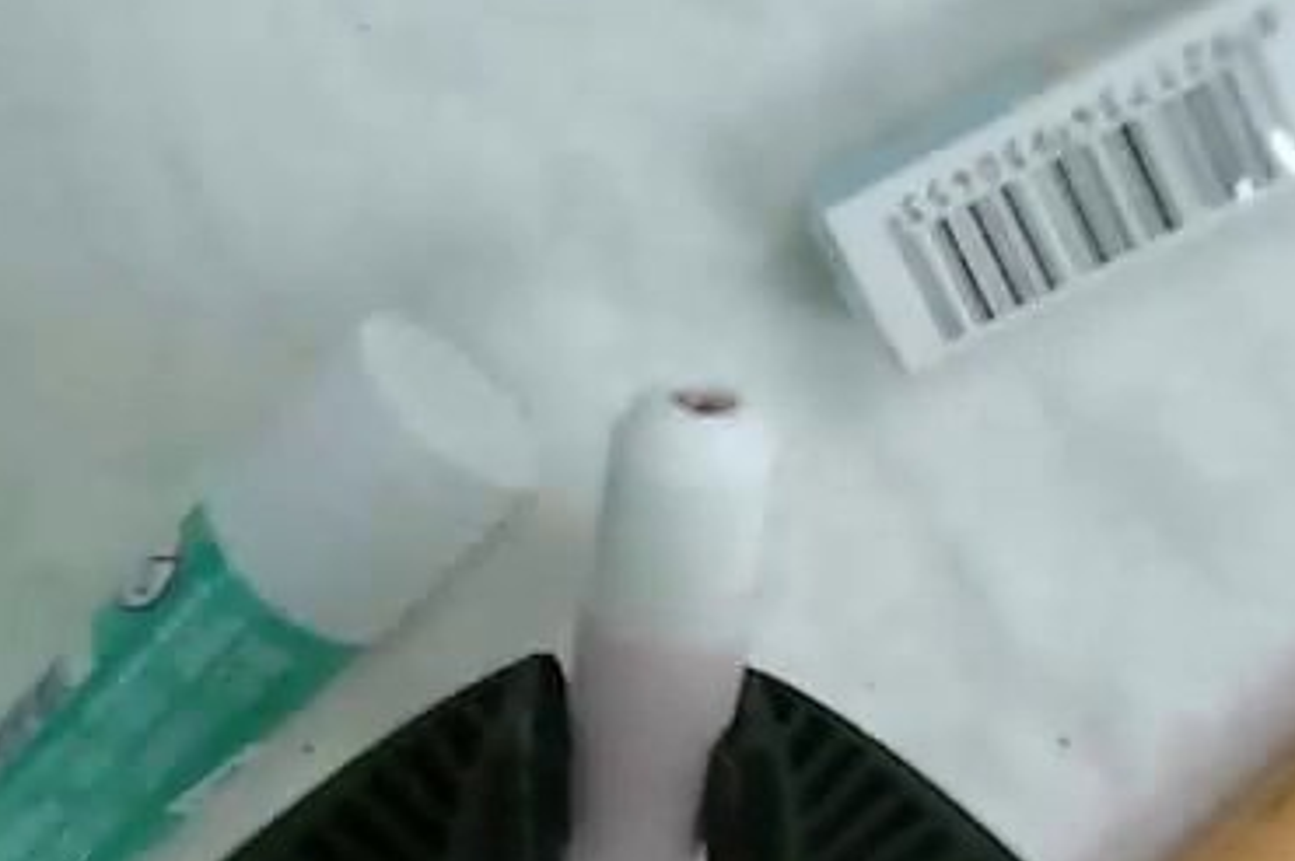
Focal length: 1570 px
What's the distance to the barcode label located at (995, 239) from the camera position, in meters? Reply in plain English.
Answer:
From the viewpoint of this photo, the barcode label located at (995, 239) is 0.131 m away.
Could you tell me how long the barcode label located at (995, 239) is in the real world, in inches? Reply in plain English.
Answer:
At its longest, the barcode label located at (995, 239) measures roughly 1.2 in.
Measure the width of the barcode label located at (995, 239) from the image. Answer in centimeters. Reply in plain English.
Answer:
Edge to edge, the barcode label located at (995, 239) spans 1.1 cm.
